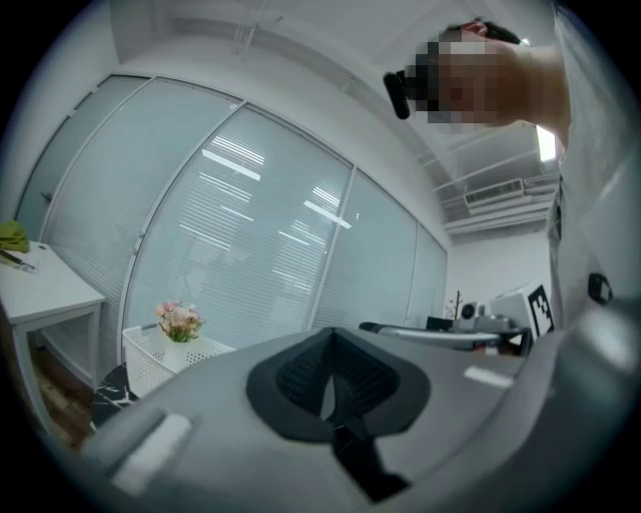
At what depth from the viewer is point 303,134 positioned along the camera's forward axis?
3.412 feet

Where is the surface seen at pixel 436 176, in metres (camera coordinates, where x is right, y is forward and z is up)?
(1.832, 2.053, 1.304)

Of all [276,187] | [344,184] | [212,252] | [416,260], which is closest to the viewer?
[212,252]

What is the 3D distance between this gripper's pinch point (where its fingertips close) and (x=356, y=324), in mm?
1108

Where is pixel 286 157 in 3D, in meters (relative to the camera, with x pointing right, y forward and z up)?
(-0.290, 0.961, 0.695)

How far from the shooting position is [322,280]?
3.211 feet

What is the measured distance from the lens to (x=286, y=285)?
89.0 cm

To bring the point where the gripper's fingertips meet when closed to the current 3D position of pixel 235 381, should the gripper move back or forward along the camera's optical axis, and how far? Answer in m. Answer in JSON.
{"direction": "back", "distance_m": 0.057}

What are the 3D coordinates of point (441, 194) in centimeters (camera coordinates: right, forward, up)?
(204.3, 223.0, 106.5)

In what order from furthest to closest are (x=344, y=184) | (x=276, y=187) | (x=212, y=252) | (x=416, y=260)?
1. (x=416, y=260)
2. (x=344, y=184)
3. (x=276, y=187)
4. (x=212, y=252)

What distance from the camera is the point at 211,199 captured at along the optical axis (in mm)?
711

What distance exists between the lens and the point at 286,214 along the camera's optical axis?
0.929 metres

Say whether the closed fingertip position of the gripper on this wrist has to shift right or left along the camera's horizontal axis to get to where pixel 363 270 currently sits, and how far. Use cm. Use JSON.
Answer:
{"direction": "right", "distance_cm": 27.5}

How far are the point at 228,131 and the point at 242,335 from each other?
132.0 centimetres

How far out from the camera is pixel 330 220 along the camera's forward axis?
1.078 meters

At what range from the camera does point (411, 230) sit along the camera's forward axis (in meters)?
1.580

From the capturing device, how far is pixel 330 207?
42.93 inches

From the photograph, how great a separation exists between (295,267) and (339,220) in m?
0.468

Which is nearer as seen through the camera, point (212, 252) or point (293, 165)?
point (212, 252)

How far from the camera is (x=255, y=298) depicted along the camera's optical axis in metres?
0.796

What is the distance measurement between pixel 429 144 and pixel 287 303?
2.441m

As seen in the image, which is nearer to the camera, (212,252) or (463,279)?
(212,252)

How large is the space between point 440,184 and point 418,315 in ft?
7.267

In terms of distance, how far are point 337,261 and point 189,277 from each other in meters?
0.907

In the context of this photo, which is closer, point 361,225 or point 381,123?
point 361,225

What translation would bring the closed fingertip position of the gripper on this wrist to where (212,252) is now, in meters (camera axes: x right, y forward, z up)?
(-0.629, 0.595, 0.060)

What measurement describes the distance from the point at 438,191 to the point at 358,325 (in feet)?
8.648
